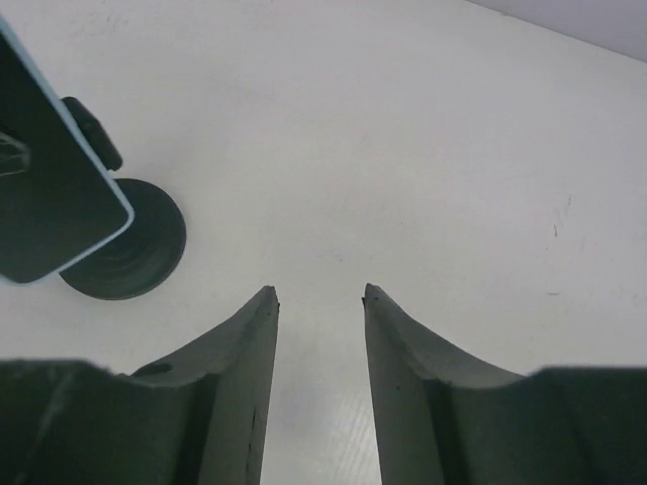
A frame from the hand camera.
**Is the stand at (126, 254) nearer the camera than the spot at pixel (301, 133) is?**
Yes.

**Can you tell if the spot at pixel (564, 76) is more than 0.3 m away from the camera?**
Yes.

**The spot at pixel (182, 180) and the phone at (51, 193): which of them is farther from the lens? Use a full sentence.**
Of the spot at pixel (182, 180) and the phone at (51, 193), the one farther from the camera is the spot at pixel (182, 180).

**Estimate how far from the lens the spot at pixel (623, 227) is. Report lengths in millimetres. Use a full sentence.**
In camera coordinates, the spot at pixel (623, 227) has a depth of 408 mm.

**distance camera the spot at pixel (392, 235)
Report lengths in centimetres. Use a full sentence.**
In camera coordinates, the spot at pixel (392, 235) has a depth of 38.4 cm.

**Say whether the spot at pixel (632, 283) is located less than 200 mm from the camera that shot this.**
No.

